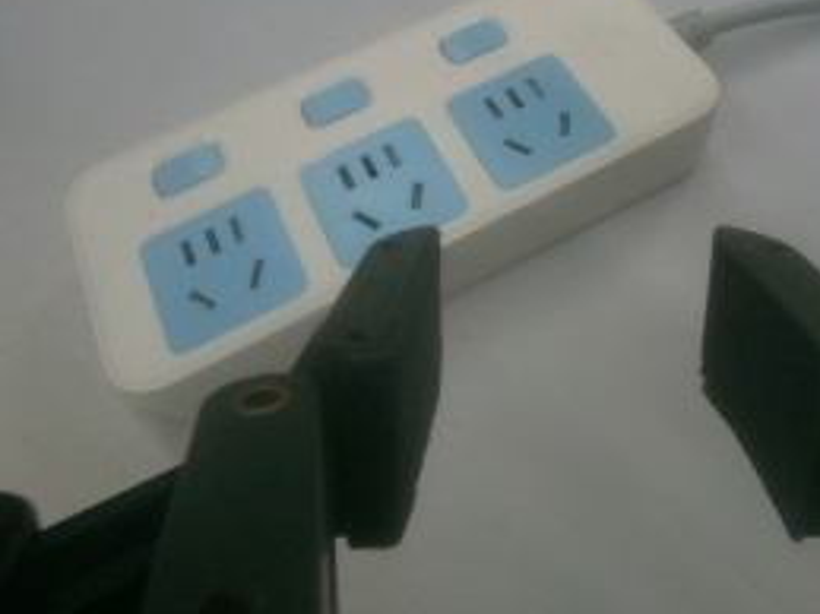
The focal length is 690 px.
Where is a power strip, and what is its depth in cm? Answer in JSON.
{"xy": [517, 115], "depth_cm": 17.7}
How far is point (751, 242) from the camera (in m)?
0.094
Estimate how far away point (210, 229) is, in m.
0.167
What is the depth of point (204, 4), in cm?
24.7
